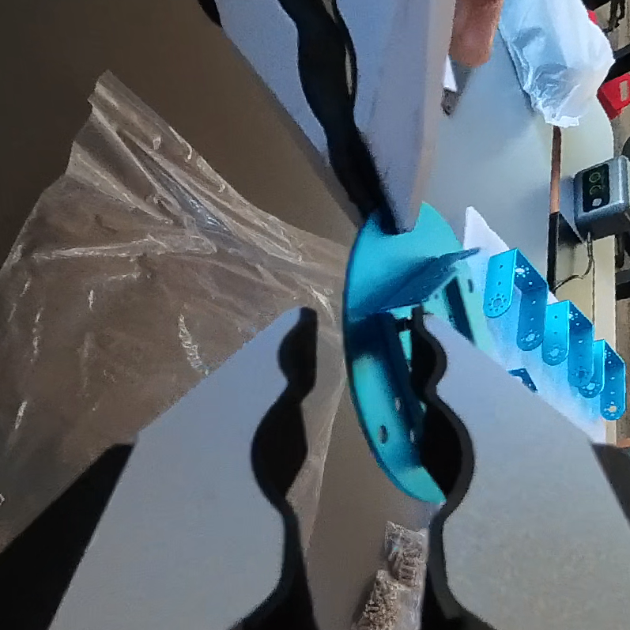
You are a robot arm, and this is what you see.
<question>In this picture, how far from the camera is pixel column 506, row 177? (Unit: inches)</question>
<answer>23.6</answer>
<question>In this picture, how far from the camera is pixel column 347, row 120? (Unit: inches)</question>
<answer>6.1</answer>
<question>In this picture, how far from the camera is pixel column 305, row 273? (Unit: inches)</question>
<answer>14.4</answer>
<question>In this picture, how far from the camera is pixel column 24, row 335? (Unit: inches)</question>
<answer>9.9</answer>
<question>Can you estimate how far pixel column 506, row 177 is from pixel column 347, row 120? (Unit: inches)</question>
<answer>19.0</answer>
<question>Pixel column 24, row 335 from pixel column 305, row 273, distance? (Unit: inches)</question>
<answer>6.3</answer>
